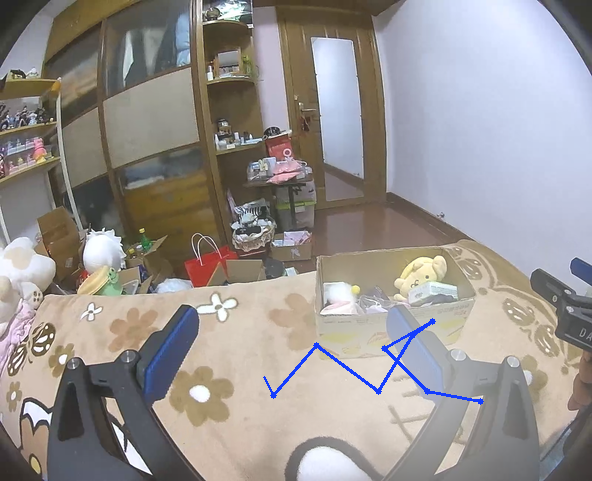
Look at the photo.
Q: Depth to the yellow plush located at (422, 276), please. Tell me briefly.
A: I'd estimate 341 millimeters.
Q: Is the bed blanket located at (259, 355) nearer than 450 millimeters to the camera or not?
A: yes
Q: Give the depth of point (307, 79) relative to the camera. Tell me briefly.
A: About 1567 millimeters from the camera.
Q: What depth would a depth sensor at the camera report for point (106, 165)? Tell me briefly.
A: 1032 millimeters, roughly.
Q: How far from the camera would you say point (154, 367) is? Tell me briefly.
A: About 59 millimeters from the camera.
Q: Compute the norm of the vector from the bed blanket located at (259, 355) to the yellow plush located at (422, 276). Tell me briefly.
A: About 304 millimeters, straight-line.
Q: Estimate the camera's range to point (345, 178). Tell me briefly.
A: Its depth is about 2087 millimeters.
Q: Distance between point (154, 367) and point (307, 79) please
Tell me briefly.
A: About 2072 millimeters apart.
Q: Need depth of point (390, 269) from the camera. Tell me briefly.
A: 390 millimeters from the camera.
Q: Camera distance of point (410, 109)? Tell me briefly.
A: Estimated at 1481 millimeters.
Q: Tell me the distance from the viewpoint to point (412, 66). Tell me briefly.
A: Approximately 1216 millimeters.
